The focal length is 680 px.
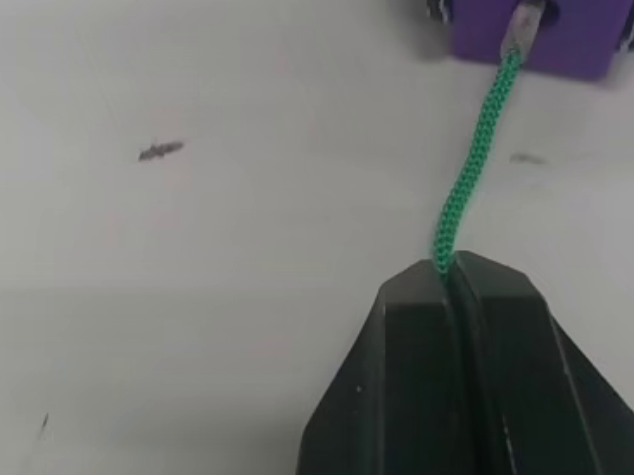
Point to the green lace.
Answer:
[470, 168]

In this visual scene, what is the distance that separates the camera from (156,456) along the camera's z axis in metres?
0.097

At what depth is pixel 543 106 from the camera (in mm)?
118

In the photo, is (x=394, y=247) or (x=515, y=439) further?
(x=394, y=247)

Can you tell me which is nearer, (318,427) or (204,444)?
(318,427)

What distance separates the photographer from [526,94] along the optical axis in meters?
0.119

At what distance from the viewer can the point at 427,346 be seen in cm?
7.1

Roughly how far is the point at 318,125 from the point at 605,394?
0.237 feet

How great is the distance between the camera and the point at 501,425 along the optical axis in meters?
0.061

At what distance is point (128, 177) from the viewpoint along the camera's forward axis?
0.120 metres

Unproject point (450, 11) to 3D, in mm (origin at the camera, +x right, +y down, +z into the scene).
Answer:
(22, -38, 111)

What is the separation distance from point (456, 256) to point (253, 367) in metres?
0.034

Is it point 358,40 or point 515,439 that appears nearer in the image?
point 515,439

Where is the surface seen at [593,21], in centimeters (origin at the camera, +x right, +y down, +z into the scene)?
(4.4, -3.4, 10.3)

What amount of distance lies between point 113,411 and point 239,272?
0.089 feet

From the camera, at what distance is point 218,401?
3.93 inches

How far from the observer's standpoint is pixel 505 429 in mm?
61
